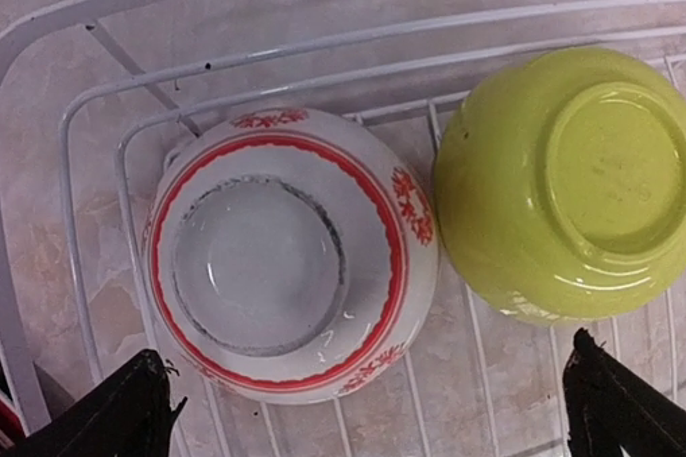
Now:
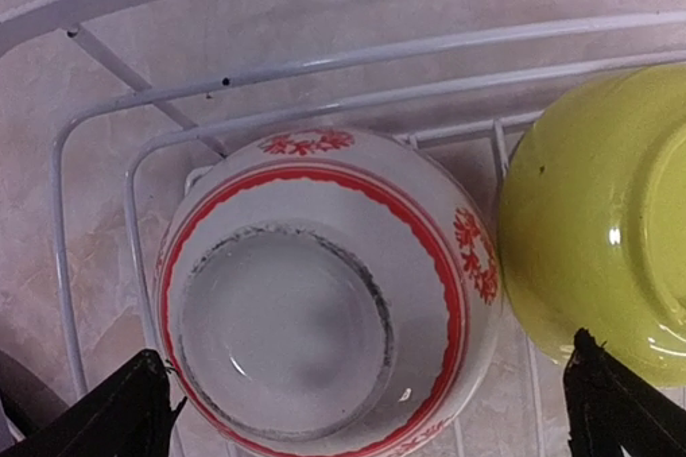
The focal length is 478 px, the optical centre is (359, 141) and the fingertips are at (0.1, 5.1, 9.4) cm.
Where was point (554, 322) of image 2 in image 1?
[485, 266]
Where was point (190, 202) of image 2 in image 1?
[174, 171]
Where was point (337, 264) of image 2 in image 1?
[299, 204]
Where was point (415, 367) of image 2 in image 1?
[366, 292]
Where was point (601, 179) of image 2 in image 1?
[513, 142]
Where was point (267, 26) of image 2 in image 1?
[227, 25]
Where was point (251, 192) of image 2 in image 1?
[226, 157]
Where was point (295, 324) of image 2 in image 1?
[266, 255]
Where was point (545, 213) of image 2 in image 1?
[469, 171]
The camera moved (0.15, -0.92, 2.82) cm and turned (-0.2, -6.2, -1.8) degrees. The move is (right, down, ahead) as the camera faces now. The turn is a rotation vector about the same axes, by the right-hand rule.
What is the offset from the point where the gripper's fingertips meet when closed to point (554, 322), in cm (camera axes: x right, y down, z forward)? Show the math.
In image 1: (485, 266)
Lens distortion: too large to triangulate
Depth ~ 12.2 cm
Right of the camera ~ 5.6 cm
Down from the camera ~ 5.2 cm
Offset = (right, down, depth) - fingertips = (5.6, 5.2, 12.2) - (0.1, 5.1, 9.4) = (5.5, 0.1, 2.8) cm
If I closed now, would that point be between the fingertips? no
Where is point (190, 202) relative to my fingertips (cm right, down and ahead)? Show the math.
In image 1: (174, 171)
Lens distortion: too large to triangulate
Depth ~ 11.7 cm
Right of the camera ~ -4.4 cm
Down from the camera ~ 1.6 cm
Offset = (right, down, depth) - fingertips = (-4.4, 1.6, 11.7) - (0.1, 5.1, 9.4) = (-4.5, -3.5, 2.3) cm
If I closed now, would that point be between the fingertips? no
